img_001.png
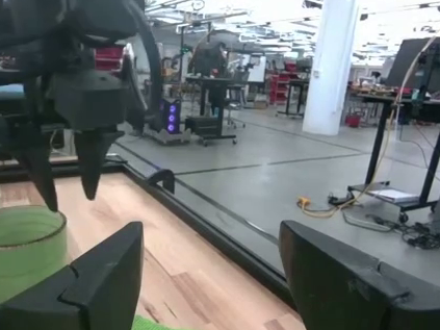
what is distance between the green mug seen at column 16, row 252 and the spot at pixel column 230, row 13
6.08 m

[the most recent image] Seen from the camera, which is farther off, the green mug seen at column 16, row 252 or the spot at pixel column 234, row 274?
The spot at pixel column 234, row 274

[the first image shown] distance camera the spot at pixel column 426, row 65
2.87 m

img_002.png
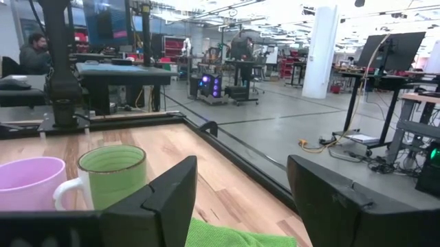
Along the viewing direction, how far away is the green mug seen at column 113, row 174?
0.28 m

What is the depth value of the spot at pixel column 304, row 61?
5.89 m

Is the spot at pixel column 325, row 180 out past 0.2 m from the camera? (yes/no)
No

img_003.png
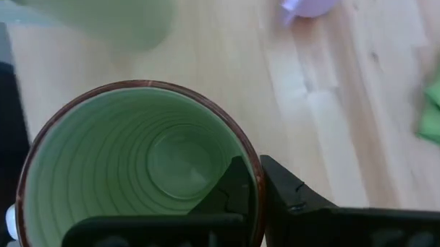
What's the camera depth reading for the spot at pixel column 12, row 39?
0.38 m

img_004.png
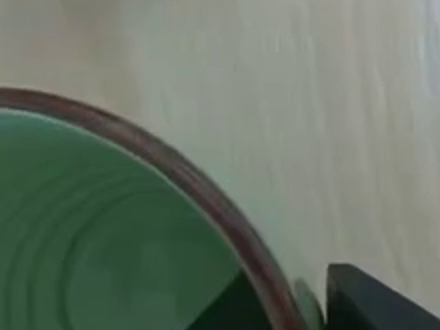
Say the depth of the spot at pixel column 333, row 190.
0.18 m

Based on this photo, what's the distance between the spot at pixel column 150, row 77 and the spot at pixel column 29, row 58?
0.04 m

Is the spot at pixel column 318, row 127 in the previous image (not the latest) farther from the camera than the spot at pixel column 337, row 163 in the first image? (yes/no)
No

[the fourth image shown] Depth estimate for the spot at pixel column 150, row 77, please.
0.19 m

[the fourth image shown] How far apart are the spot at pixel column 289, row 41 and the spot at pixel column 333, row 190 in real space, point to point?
0.04 m

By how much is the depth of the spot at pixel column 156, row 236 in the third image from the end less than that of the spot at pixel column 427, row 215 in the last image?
0.11 m

